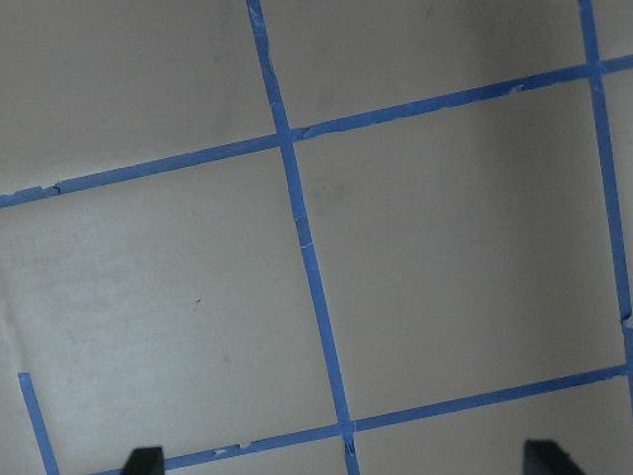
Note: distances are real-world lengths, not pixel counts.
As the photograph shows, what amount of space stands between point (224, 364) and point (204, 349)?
0.80 inches

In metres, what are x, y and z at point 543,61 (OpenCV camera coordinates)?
(0.169, -0.131, 0.445)

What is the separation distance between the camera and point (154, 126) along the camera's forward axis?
44.1 cm

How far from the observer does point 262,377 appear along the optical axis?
0.47 metres

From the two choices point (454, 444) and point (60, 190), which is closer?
point (60, 190)

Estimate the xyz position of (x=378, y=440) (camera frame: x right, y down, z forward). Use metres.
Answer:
(0.051, 0.167, 0.483)

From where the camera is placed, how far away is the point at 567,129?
17.83 inches

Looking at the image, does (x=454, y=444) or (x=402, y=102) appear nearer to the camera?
(x=402, y=102)

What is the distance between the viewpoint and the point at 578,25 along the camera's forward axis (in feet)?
1.45

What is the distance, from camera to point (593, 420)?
1.598 ft

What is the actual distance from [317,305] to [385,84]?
0.18m

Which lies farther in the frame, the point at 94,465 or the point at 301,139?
the point at 94,465

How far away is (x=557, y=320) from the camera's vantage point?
0.47 m

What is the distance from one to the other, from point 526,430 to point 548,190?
19.7 centimetres

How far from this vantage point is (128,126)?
440 millimetres

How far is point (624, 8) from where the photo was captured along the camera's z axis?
0.44 meters

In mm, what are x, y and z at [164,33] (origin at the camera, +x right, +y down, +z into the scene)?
(-112, -151, 432)

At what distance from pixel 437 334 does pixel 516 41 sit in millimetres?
230

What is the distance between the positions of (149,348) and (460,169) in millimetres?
281

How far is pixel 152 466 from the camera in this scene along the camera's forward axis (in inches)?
5.22

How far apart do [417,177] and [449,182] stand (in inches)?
0.97
